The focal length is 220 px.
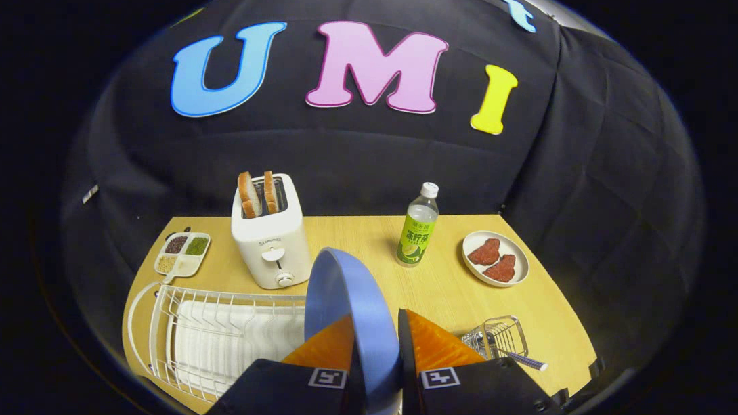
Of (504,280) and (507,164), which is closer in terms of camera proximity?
(504,280)

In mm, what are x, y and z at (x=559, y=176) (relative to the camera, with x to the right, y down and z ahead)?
(782, -171, 660)

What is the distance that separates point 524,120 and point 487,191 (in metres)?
0.379

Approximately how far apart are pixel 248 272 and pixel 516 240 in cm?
73.8

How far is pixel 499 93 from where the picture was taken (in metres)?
0.538

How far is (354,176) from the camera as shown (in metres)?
0.605

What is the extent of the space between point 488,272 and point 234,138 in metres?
0.710

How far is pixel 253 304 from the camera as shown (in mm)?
319

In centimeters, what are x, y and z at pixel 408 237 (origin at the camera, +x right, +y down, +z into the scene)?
(7.6, 6.7, 42.0)

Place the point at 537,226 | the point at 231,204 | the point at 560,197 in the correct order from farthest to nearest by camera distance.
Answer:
the point at 537,226 → the point at 560,197 → the point at 231,204

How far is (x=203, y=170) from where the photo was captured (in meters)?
0.469

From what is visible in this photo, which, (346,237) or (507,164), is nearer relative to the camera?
(346,237)

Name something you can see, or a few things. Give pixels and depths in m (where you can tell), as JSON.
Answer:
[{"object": "green-labelled bottle", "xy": [418, 227], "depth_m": 0.397}, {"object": "divided snack tray", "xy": [181, 253]}, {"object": "wooden worktop", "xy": [436, 289], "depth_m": 0.413}, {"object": "small wire basket", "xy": [499, 336]}, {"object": "white toaster", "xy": [269, 242], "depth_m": 0.304}, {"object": "white dish rack", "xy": [218, 336]}]

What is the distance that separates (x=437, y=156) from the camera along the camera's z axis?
2.083 feet

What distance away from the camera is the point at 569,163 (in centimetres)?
60.6

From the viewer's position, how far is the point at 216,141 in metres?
0.436

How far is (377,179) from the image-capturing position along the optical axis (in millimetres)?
630

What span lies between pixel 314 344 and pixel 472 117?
0.719 meters
